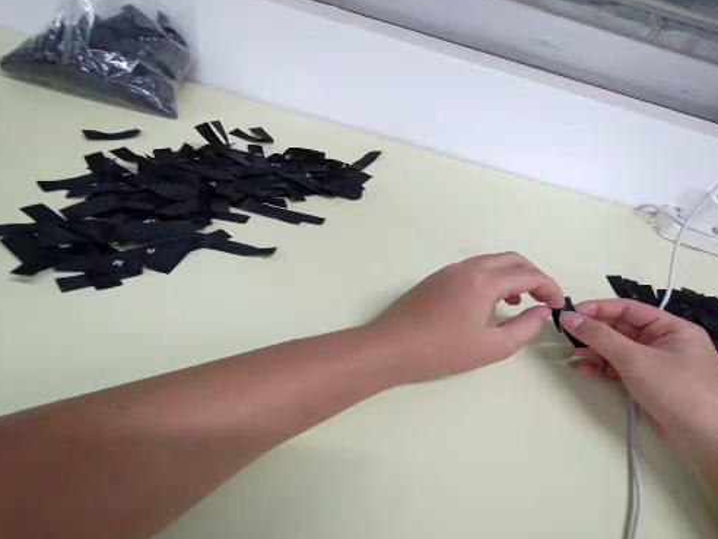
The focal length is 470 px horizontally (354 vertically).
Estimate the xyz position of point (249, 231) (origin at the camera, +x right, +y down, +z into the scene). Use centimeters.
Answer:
(-8.6, -4.2, 39.2)

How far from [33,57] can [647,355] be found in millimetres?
636

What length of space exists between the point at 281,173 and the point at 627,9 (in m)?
0.618

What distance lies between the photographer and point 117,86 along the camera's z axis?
487mm

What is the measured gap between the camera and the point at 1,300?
0.302 metres

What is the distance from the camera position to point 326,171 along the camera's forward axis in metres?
0.480

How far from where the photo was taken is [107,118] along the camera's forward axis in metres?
0.480

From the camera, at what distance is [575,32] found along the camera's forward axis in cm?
52.9

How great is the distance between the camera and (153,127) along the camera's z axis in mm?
485

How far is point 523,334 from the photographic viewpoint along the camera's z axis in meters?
0.286

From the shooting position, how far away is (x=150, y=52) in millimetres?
504

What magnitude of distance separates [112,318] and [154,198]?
132mm

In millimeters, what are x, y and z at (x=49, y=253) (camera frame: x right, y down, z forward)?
(-201, -15, 335)

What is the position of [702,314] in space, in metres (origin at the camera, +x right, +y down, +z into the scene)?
(0.311, 0.054, 0.391)

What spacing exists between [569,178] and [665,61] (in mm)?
230

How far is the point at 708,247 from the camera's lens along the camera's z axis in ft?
1.730
